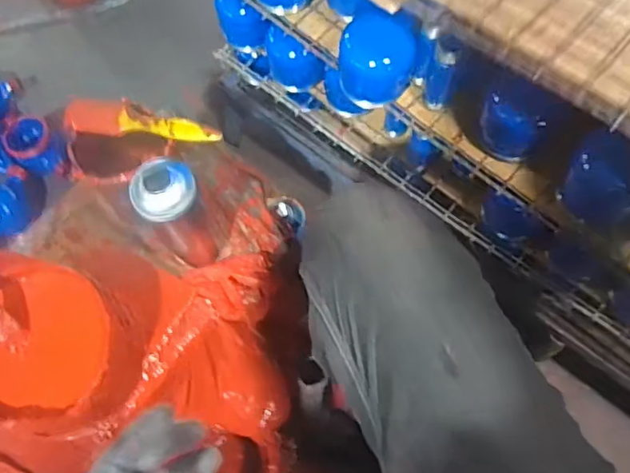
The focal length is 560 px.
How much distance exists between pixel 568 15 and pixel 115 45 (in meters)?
0.95

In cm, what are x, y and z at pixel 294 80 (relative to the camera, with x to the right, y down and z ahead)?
(-2.8, -21.8, 77.4)

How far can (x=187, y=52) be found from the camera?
120.4 cm

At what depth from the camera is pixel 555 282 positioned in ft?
2.29

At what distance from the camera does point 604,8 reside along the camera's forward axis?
0.49 meters

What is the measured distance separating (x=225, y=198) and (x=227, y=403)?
0.863 ft

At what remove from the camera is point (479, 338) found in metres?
0.44

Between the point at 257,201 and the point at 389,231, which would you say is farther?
the point at 257,201

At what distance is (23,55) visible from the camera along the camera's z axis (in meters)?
1.16

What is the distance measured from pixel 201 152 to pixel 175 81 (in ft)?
1.78

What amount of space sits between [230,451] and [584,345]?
20.11 inches

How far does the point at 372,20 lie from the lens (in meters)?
0.59

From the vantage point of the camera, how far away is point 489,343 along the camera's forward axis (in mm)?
437

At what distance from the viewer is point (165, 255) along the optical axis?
66.7cm

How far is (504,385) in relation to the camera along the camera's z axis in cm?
42.9

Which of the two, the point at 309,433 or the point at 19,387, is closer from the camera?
the point at 19,387

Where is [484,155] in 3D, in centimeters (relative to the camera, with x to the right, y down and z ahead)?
(19.2, -9.2, 62.6)

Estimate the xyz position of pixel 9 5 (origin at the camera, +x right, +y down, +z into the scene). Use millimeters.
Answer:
(-636, -480, 1155)

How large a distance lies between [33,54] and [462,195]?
0.96 meters

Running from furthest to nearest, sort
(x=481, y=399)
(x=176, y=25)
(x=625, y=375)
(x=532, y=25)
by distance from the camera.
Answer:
(x=176, y=25)
(x=625, y=375)
(x=532, y=25)
(x=481, y=399)

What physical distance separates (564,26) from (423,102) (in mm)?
199

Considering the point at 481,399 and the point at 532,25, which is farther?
the point at 532,25

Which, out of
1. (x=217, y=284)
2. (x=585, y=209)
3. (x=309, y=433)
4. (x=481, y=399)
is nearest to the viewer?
(x=481, y=399)
